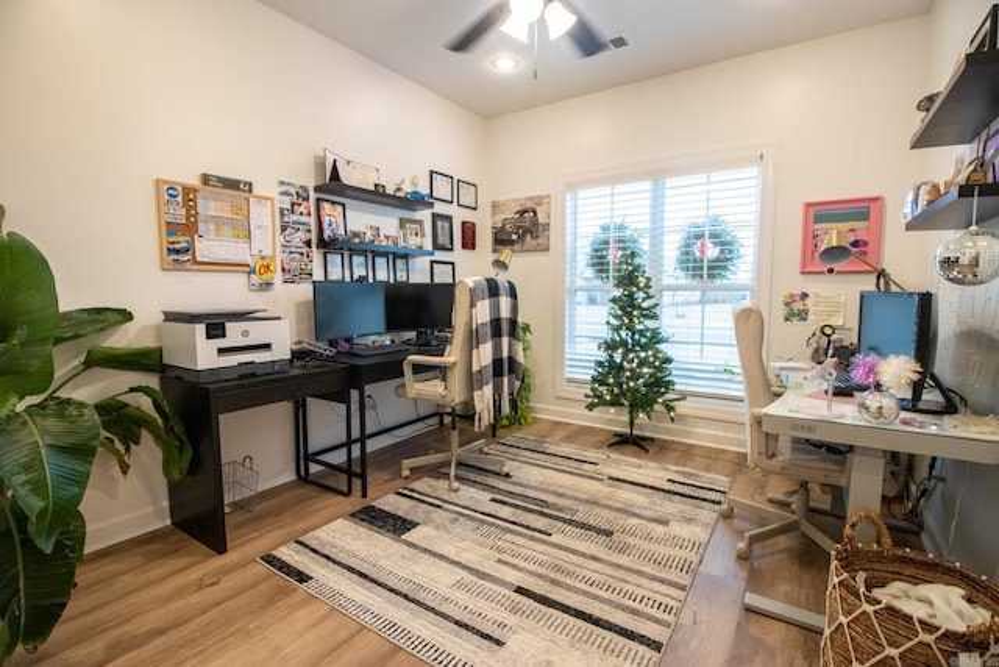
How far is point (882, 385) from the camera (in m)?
1.657
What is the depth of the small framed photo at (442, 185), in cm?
403.9
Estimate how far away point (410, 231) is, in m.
3.762
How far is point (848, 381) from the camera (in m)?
2.172
